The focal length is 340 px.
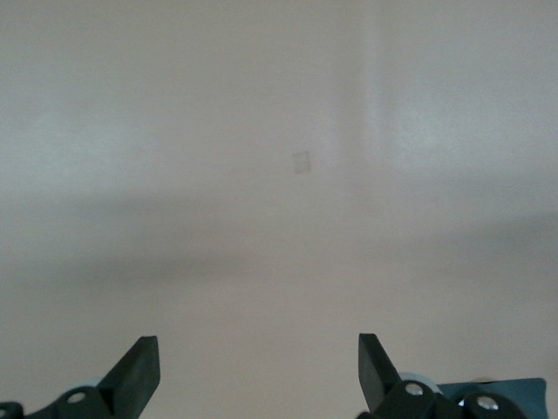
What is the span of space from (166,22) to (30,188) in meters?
0.287

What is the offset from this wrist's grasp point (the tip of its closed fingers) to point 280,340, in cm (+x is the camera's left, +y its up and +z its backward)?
(-0.8, -12.8, -34.0)

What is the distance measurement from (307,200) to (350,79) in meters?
0.172

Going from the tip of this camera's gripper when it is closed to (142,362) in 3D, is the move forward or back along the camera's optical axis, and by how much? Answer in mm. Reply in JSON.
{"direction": "back", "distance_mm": 32}

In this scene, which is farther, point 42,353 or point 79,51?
point 42,353

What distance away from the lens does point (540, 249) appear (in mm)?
499

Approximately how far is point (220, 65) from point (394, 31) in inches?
9.23

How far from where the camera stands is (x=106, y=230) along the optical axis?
46.8cm

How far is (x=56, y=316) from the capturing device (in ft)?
1.588

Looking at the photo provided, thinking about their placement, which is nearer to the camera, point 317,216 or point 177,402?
point 317,216

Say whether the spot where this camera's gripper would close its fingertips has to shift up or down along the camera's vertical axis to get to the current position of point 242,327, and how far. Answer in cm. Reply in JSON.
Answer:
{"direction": "down", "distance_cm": 10.7}

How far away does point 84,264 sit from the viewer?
474mm

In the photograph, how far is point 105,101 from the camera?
44.2 cm

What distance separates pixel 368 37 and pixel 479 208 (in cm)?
28.5

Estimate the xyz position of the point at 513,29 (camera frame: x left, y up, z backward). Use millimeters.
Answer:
(-311, 246, -449)

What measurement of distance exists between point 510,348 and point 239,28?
0.616 m

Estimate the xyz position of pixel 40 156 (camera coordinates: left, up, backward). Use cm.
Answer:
(32.3, 7.6, -44.9)

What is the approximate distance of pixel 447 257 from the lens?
0.495m

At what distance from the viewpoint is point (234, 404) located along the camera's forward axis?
51.8cm

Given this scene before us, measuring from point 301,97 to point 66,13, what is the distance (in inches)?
12.38

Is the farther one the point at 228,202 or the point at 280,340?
the point at 280,340

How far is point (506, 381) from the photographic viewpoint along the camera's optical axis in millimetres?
529

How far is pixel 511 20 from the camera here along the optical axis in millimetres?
447

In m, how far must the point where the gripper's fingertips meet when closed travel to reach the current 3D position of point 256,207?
0.317

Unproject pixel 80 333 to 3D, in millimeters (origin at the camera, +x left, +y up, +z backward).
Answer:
(294, -176, -490)
